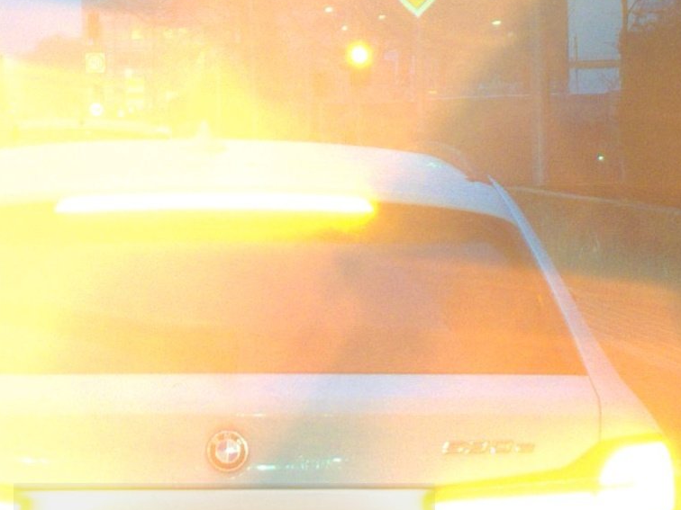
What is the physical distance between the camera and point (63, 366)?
5.19 m

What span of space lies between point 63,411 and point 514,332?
0.77 m

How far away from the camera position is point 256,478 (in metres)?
5.14

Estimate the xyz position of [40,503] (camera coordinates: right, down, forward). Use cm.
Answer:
(-50, 41, 517)

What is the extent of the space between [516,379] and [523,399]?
0.04m

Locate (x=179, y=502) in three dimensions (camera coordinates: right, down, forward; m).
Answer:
(-0.27, 0.41, 5.16)

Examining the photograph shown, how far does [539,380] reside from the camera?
17.0 ft

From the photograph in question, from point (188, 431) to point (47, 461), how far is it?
24cm

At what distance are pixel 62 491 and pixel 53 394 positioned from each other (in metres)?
0.16

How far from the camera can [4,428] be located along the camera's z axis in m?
5.19

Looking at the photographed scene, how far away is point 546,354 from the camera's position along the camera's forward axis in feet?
17.2

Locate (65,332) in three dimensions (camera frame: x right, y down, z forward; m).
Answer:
(-0.46, 0.13, 5.19)

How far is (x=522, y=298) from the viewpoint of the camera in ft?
17.3

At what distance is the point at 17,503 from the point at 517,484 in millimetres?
837

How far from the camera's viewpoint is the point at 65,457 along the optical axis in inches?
203

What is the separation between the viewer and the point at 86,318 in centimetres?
521

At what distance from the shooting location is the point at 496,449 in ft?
17.2

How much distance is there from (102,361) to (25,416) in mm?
161
